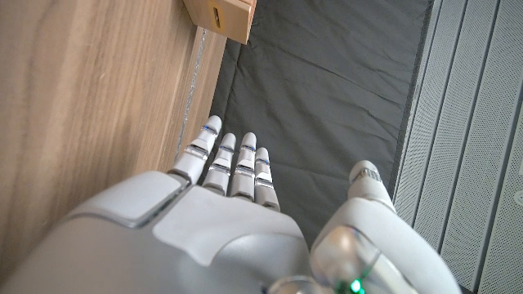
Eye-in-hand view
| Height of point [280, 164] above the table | 29 cm |
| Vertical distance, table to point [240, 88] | 8 cm |
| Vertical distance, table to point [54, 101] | 0 cm |
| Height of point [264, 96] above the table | 17 cm |
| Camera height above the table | 11 cm |
